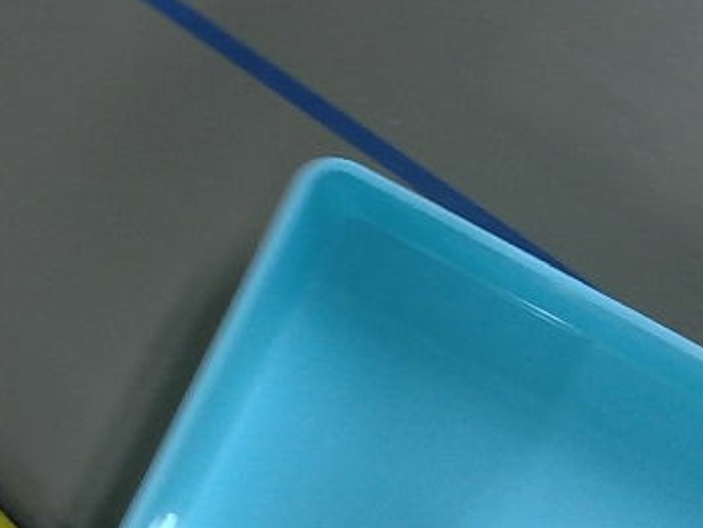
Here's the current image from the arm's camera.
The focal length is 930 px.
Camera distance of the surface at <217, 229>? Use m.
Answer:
0.420 meters
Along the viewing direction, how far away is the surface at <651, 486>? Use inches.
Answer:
16.2 inches
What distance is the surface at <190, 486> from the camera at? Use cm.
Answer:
41.5 centimeters
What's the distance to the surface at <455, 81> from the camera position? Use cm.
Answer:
41.6 centimeters
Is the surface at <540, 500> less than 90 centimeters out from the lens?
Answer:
yes
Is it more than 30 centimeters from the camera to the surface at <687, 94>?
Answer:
yes
